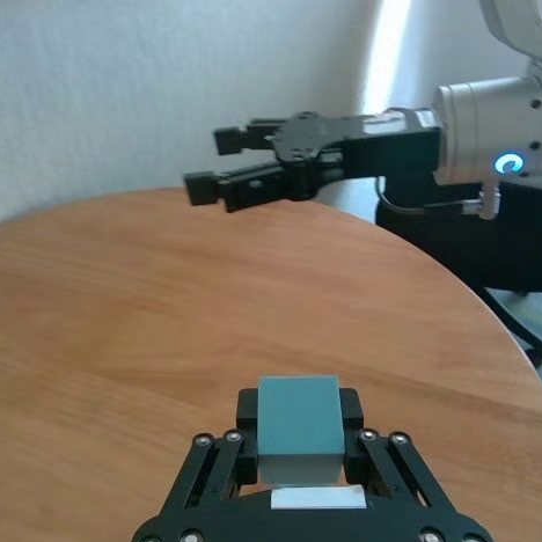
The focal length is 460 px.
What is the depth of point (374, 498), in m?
0.109
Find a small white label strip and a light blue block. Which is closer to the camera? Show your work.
Small white label strip: pixel (290, 497), depth ≈ 11.1 cm
Light blue block: pixel (300, 416), depth ≈ 15.4 cm
Comparison: 11.1 < 15.4
Closer to the camera: small white label strip
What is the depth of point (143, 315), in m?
0.392
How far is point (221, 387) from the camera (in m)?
0.335
